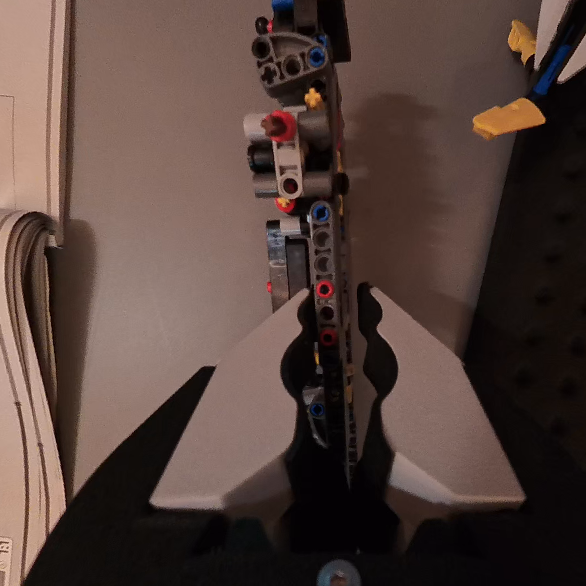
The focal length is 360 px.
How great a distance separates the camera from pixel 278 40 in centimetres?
12.6

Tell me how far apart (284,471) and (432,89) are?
21.7cm

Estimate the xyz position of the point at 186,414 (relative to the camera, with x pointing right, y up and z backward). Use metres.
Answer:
(-0.023, -0.028, -0.083)

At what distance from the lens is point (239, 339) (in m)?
0.21

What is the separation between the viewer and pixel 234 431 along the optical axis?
77 millimetres

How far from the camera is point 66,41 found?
0.23m

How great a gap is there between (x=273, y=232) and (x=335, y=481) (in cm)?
9.7

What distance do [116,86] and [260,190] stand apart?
0.16 metres

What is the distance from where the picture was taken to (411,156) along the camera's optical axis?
0.671ft

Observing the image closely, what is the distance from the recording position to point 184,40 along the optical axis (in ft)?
0.74

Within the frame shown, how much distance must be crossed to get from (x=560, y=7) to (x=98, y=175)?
229mm

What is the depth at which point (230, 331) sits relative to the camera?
0.21m

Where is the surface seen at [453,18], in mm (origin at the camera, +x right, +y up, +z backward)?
(91, 149, -206)

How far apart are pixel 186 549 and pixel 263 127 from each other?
10.1 cm

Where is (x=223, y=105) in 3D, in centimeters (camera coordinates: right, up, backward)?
(-3.5, 10.1, -22.2)

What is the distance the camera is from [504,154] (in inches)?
7.76

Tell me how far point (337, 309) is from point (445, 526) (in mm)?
74

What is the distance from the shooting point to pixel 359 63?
212mm
